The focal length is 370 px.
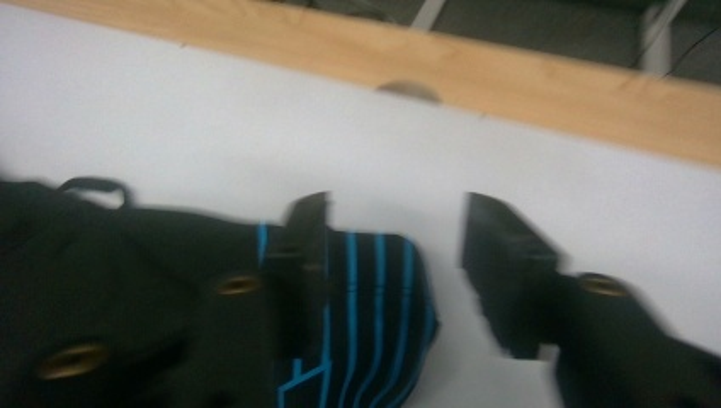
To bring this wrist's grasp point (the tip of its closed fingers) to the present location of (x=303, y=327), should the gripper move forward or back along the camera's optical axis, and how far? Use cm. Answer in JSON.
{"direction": "back", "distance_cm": 3.6}

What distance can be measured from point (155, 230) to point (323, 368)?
0.095 metres

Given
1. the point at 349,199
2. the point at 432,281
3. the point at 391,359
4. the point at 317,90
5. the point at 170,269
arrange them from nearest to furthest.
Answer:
the point at 391,359, the point at 170,269, the point at 432,281, the point at 349,199, the point at 317,90

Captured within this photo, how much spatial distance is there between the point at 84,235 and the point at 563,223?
0.678 ft

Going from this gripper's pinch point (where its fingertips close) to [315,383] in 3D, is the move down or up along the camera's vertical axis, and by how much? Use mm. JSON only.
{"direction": "down", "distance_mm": 39}

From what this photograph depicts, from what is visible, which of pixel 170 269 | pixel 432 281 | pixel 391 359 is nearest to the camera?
pixel 391 359

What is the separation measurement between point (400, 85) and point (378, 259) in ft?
0.571

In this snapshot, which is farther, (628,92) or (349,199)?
(628,92)

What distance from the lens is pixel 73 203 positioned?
0.168 meters

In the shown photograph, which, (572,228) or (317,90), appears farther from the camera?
(317,90)

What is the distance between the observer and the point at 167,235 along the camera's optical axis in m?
0.144

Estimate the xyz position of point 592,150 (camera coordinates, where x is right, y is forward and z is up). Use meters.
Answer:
(0.122, 0.192, 0.028)

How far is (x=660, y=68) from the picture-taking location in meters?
1.176

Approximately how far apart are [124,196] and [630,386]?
8.00 inches

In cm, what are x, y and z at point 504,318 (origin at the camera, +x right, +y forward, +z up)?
(3.0, 7.7, -2.4)

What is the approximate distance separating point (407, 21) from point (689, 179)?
1358mm

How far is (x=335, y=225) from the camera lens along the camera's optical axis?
0.171m

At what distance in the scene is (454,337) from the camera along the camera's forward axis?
0.142 meters

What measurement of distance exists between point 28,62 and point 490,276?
0.312 meters

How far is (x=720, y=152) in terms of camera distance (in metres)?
0.216

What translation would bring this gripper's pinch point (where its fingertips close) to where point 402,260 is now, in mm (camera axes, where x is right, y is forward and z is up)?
(4, 3, -11)

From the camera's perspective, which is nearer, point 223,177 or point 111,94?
point 223,177

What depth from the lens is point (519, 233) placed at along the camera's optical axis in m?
0.078

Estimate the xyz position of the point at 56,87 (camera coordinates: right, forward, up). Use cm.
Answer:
(-18.7, 22.6, 7.2)

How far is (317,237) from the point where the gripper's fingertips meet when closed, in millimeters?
36

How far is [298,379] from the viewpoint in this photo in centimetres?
9.1

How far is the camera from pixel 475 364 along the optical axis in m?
0.137
